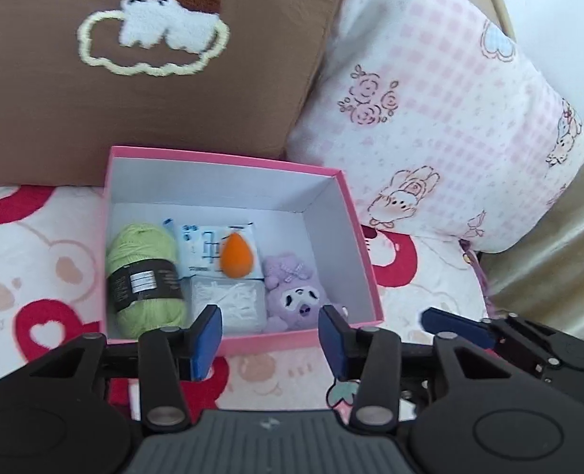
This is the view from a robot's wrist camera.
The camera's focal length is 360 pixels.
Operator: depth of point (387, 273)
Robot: 56.0 centimeters
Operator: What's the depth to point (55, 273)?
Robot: 34.1 centimeters
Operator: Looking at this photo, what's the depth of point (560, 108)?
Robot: 46.3 centimeters
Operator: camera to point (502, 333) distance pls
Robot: 19.7 centimeters
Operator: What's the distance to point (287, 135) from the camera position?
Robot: 44.4 centimeters
